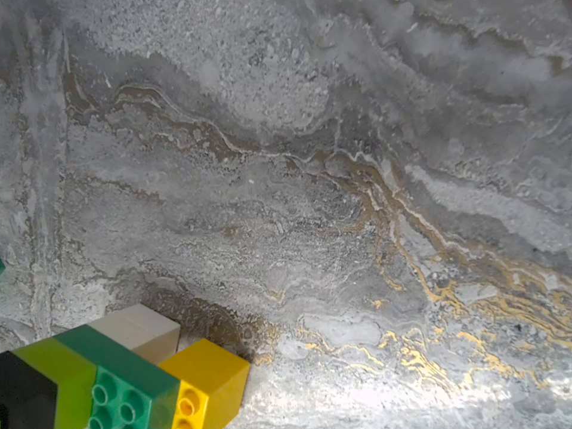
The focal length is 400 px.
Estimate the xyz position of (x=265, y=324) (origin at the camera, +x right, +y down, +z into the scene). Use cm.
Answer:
(-1.1, 5.5, 20.9)

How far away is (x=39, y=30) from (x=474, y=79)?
24.5cm

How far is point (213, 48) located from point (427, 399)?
190 millimetres

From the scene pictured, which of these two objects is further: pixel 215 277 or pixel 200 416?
pixel 215 277

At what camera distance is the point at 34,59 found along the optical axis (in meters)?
0.259

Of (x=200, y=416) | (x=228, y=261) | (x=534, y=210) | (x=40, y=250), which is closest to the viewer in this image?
(x=534, y=210)

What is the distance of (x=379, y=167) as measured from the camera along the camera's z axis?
181mm

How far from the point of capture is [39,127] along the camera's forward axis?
262 millimetres

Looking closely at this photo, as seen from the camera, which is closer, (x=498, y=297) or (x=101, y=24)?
(x=498, y=297)

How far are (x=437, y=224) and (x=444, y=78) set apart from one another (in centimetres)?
5.6

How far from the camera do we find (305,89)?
19.3 cm

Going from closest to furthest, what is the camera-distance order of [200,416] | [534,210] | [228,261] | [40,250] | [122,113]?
1. [534,210]
2. [200,416]
3. [228,261]
4. [122,113]
5. [40,250]

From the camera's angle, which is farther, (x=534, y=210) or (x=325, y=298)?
(x=325, y=298)

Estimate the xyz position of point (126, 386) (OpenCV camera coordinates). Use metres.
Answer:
(-0.071, 0.072, 0.175)

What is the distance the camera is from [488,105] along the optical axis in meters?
0.163

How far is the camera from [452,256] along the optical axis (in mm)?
171

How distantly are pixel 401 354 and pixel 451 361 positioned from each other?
0.074 ft

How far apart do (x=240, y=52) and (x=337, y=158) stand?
69 mm

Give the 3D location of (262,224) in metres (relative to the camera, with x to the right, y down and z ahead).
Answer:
(-0.012, 0.006, 0.206)

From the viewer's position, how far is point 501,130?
6.36 inches

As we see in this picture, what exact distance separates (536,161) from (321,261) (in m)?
0.098

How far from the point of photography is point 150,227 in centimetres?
23.4

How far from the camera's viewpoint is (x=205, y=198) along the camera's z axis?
21.8 centimetres
